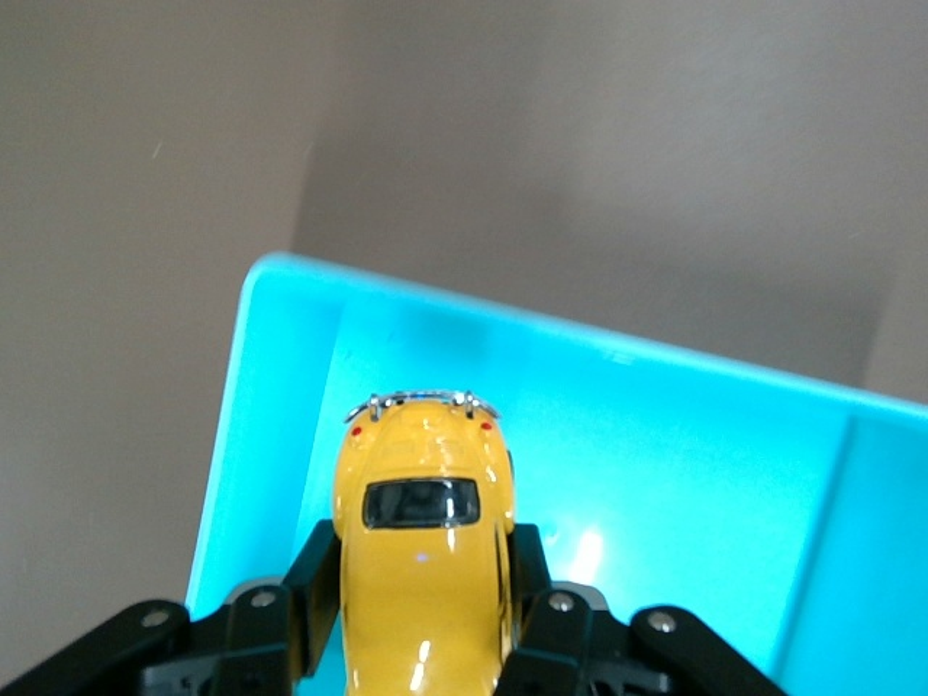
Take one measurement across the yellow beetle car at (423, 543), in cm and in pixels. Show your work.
Physical size ≈ 4.0 cm
Opposite edges: (341, 543), (506, 543)
Size in the image = 506 - 341 = 165 px
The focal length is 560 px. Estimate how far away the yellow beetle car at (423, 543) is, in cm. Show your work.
Depth = focal length × physical size / size in the image = 560 × 4.0 / 165 = 13.6 cm
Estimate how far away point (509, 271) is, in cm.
32.2
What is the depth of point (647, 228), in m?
0.31
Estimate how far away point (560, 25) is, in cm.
31.0
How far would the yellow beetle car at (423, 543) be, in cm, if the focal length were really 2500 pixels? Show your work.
Depth = focal length × physical size / size in the image = 2500 × 4.0 / 165 = 60.6 cm
